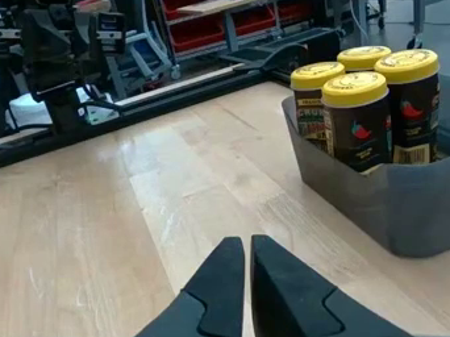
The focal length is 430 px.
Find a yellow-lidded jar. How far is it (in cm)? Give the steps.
Location: (313, 74)
Endpoints: (302, 136), (320, 63)
Size in the image = √((320 - 302)² + (136 - 63)²) = 75 px
Physical size ≈ 6.8 cm
Distance from the camera = focal length · physical size / size in the image = 430 · 6.8 / 75 = 39.0 cm
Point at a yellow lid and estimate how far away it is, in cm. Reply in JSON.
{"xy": [407, 66], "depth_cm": 33.5}
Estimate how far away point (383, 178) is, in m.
0.29
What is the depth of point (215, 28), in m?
4.37
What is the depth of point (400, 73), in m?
0.34
